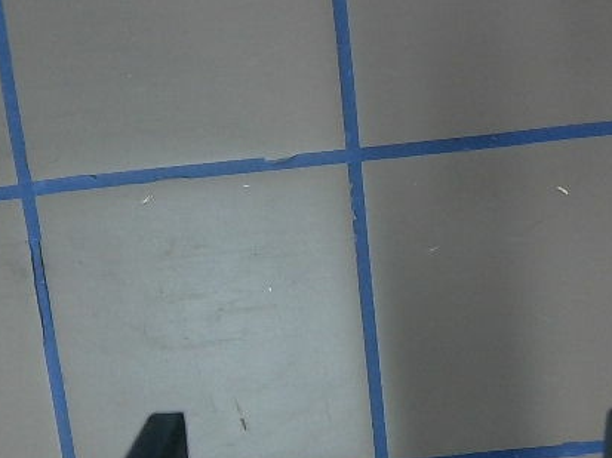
### Compute the depth of the spot at pixel (208, 282) in camera coordinates. A rough figure will do. Reply in plain English.
The spot at pixel (208, 282) has a depth from the camera of 509mm.

### How far does the spot at pixel (600, 368) lie from the point of view of this shot? A rough figure will do. Reply in plain English.
The distance between the lens and the spot at pixel (600, 368) is 496mm.

### Can you tell how far the spot at pixel (344, 199) is from the camera? A rough figure will do. Reply in plain English.
The spot at pixel (344, 199) lies at roughly 496mm from the camera.

